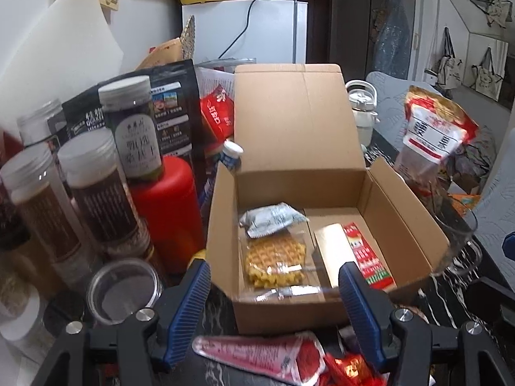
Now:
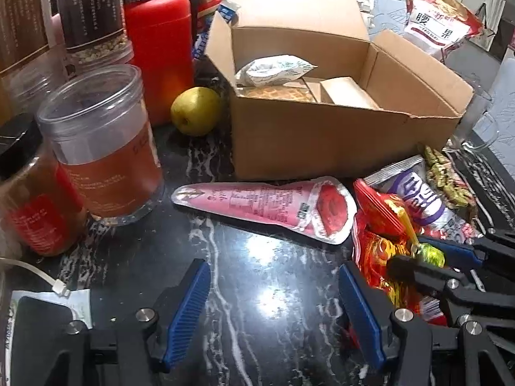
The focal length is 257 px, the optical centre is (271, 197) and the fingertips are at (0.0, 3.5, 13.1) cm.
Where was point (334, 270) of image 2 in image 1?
out of view
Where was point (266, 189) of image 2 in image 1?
[260, 345]
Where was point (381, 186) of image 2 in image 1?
[350, 341]
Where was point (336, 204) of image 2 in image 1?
[311, 356]
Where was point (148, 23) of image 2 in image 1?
[157, 204]
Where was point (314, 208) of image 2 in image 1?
[294, 360]
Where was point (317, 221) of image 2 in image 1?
[295, 370]
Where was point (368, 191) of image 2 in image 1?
[331, 359]
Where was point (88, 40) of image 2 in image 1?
[111, 241]
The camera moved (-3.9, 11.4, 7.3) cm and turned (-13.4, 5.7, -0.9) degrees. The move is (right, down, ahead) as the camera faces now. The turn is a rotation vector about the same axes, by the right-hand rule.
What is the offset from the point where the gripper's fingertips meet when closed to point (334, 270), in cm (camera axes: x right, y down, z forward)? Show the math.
In image 1: out of view, so can't triangulate
Depth by eye ≈ 18.7 cm
Right of the camera ≈ 4.9 cm
Down from the camera ≈ 5.6 cm
Offset = (right, down, depth) - fingertips = (4.9, 5.6, 18.7) - (0.0, 3.5, 13.1) = (4.9, 2.1, 5.6) cm
Is that point where the fingertips would close? no
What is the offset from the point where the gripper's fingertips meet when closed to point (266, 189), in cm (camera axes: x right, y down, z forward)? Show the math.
In image 1: (260, 345)
Lens distortion: too large to triangulate
Depth by eye ≈ 22.0 cm
Right of the camera = (x - centre x) × depth / focal length = (266 - 271) × 22.0 / 257 = -0.4 cm
Down from the camera = (y - centre y) × depth / focal length = (189 - 197) × 22.0 / 257 = -0.7 cm
Offset = (right, down, depth) - fingertips = (-0.4, -0.7, 22.0) - (0.0, 3.5, 13.1) = (-0.4, -4.2, 8.9) cm
Is that point where the fingertips would close? no
